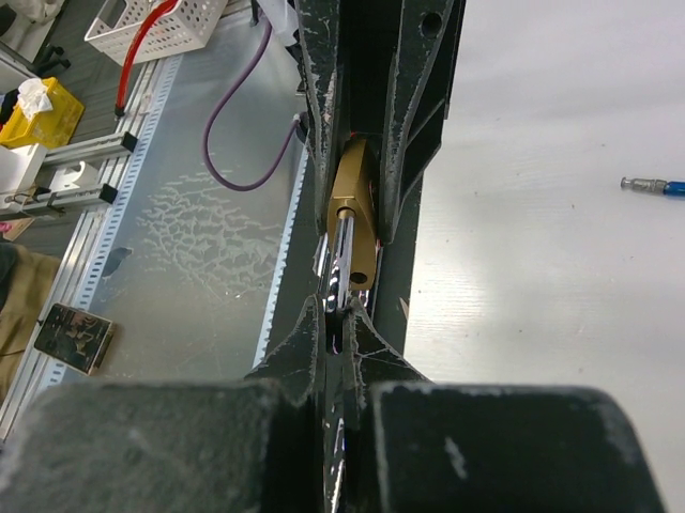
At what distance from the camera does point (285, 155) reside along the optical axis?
578 millimetres

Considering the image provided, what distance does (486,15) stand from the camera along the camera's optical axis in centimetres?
52.0

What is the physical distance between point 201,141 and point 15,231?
2486mm

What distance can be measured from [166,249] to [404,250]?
0.361 m

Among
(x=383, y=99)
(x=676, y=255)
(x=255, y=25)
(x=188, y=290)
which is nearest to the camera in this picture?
(x=383, y=99)

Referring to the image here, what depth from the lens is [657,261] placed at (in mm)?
341

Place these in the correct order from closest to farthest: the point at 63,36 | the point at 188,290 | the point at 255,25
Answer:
the point at 188,290 → the point at 255,25 → the point at 63,36

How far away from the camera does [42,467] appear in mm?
31

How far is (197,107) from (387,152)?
0.658 metres

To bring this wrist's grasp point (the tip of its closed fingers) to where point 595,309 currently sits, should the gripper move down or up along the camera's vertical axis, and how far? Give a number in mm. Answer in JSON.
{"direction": "down", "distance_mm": 26}

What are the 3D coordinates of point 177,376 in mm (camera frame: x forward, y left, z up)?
(512, 203, -147)

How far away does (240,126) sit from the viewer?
0.644 meters

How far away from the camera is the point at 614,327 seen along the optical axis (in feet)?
1.105

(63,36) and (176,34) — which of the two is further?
(63,36)

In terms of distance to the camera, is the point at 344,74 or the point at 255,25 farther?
the point at 255,25

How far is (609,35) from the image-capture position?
17.15 inches

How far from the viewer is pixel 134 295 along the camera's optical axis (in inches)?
23.76

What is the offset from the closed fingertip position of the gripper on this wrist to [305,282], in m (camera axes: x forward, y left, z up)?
(0.331, 0.040, -0.012)

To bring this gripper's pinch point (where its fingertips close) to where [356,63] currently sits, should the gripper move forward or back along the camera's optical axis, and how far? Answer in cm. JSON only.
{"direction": "forward", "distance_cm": 3.8}

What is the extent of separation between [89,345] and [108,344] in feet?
0.090

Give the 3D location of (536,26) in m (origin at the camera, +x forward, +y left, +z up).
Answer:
(0.480, -0.226, 0.269)

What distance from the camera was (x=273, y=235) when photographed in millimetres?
529

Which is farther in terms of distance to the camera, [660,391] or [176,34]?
[176,34]

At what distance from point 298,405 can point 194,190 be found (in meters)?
0.643

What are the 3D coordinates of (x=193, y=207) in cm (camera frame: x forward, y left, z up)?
(62.0, 22.2, 7.4)

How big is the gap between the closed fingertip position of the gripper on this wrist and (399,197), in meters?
0.055

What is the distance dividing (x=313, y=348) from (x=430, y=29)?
0.127 meters
